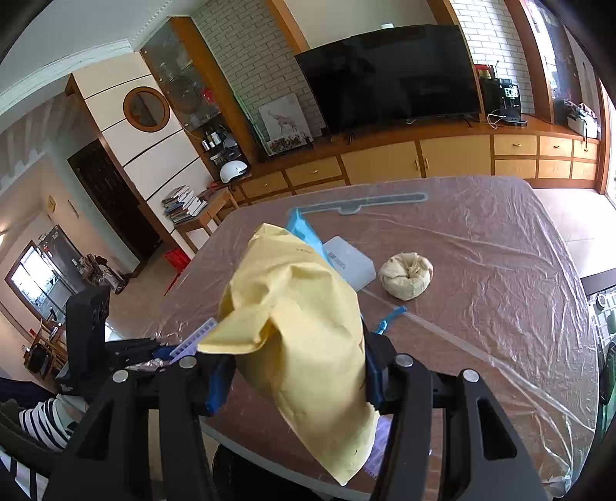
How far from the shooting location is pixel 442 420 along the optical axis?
134mm

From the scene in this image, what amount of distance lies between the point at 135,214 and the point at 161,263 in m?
0.881

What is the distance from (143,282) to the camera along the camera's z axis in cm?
254.0

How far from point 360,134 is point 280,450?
6.300ft

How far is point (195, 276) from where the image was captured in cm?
45.7

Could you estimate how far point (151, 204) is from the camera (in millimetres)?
1694

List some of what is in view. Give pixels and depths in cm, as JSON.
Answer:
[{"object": "crumpled yellow bag", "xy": [300, 339], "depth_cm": 7.4}]

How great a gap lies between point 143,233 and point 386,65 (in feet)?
11.178

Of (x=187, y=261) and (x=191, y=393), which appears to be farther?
(x=187, y=261)

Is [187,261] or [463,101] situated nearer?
[463,101]

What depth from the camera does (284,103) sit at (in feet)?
5.863

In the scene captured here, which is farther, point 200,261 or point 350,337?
point 200,261

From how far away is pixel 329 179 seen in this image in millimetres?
1712

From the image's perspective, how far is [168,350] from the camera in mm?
244

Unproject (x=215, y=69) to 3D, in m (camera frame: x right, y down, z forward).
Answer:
(-0.762, -1.767, 1.581)

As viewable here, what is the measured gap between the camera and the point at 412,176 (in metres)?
1.466

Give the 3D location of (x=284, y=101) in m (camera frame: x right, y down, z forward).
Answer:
(-0.111, -1.403, 1.779)

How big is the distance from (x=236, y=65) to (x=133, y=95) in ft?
3.392
